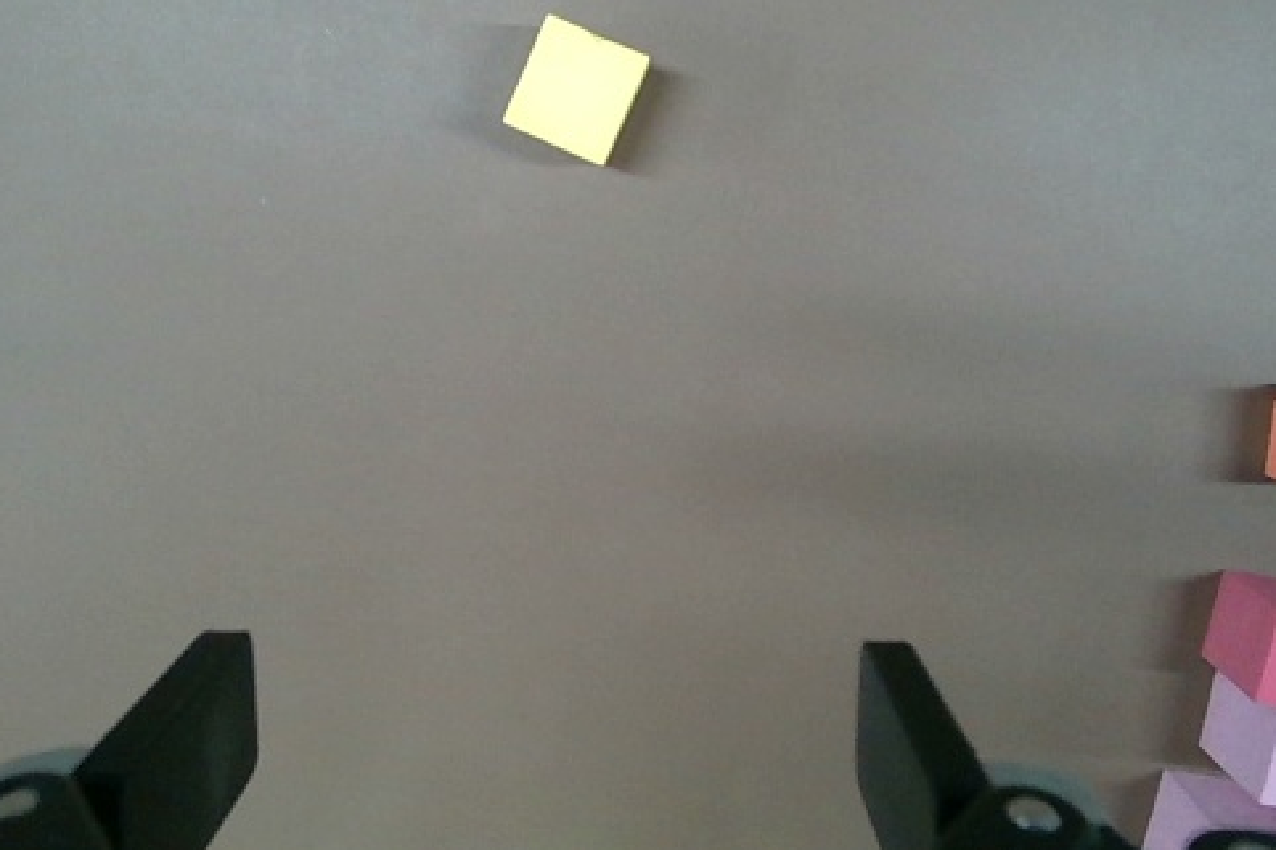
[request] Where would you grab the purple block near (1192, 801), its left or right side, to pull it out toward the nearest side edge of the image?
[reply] right
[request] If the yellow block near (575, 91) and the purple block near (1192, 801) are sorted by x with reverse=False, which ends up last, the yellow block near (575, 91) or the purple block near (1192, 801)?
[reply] the purple block
